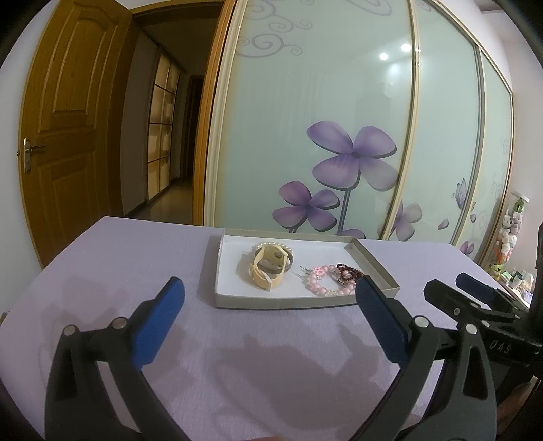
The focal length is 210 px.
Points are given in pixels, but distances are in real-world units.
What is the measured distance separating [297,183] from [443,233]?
111.9cm

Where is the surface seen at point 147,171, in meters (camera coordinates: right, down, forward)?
(-1.552, -0.627, 2.246)

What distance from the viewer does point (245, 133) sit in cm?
69.1

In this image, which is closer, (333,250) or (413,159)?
(333,250)

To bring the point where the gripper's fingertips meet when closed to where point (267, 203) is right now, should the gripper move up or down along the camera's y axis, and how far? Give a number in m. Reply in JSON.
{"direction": "up", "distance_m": 0.107}

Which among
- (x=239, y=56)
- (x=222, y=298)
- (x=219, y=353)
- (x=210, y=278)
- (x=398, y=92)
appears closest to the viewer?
(x=219, y=353)

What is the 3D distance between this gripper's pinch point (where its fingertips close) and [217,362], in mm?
134

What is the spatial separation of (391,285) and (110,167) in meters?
1.837

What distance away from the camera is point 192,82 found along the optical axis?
110.85 inches

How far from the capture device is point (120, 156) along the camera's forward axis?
148.7cm

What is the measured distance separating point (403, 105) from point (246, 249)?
2.963ft

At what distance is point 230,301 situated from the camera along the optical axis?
0.804ft

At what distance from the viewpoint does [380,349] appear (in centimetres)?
20.6

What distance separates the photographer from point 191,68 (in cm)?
259.3

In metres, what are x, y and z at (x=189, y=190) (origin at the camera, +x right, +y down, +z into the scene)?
(-1.346, -0.518, 3.225)

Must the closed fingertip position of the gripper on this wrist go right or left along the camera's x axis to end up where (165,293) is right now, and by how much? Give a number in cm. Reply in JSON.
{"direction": "left", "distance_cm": 4.6}

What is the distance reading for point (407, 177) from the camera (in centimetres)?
84.8

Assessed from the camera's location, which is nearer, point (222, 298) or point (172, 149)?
point (222, 298)

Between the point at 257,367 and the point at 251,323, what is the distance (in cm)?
6.5

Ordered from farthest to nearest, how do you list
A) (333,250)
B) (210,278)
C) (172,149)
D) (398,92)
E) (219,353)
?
(172,149)
(398,92)
(333,250)
(210,278)
(219,353)

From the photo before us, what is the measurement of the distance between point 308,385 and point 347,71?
921mm

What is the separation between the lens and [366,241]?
1.696 feet

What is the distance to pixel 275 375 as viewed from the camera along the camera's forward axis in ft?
0.567

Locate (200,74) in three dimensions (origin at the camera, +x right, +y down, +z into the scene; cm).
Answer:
(-120.8, -252.5, 278.4)

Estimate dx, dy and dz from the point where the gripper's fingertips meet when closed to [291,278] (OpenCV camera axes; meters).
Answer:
(0.034, 0.059, 0.205)

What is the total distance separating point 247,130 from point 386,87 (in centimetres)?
62.4

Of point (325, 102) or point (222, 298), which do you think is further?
point (325, 102)
